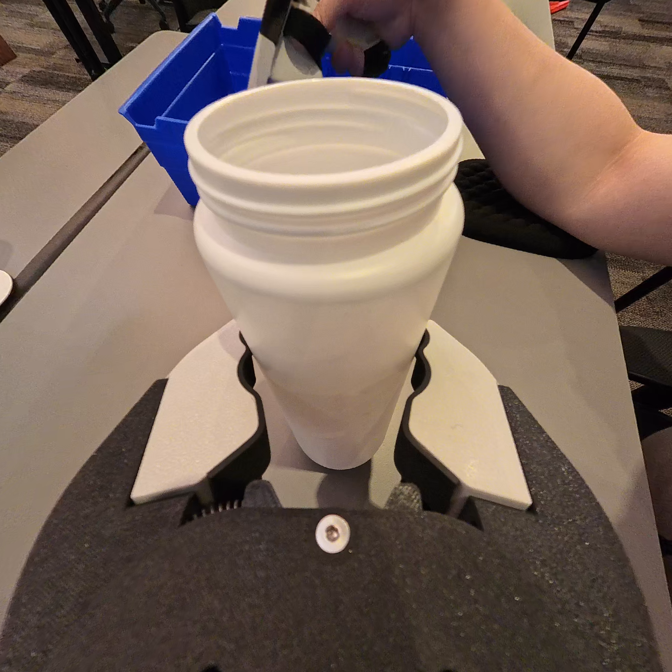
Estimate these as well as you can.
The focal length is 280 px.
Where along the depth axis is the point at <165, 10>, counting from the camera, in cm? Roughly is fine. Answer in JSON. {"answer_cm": 219}
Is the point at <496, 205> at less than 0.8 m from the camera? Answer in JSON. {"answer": true}
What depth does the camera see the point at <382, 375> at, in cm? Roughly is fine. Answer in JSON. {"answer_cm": 9}
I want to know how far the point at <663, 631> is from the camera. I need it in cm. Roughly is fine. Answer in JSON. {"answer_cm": 18}
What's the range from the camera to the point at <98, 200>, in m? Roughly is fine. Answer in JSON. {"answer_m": 0.34}
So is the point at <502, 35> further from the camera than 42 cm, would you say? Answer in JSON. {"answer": false}
